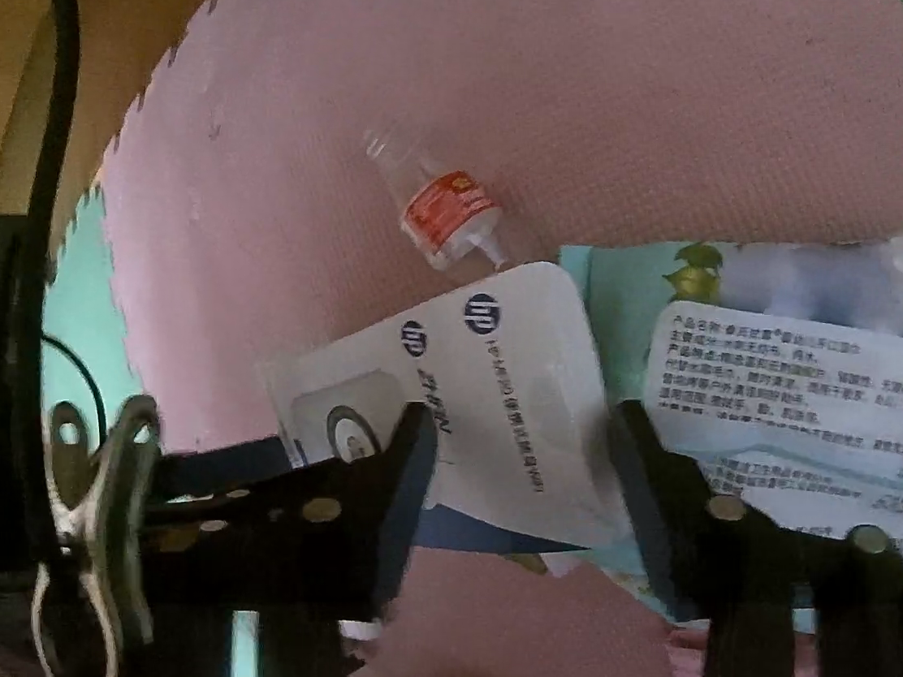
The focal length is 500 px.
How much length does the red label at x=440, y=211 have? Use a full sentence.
The true length of the red label at x=440, y=211, not its pixel size, is 1.1 inches.
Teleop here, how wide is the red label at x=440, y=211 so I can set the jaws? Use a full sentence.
To grasp the red label at x=440, y=211, the gripper must open about 0.7 inches.
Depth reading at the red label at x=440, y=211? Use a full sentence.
The camera is separated from the red label at x=440, y=211 by 6.7 inches.
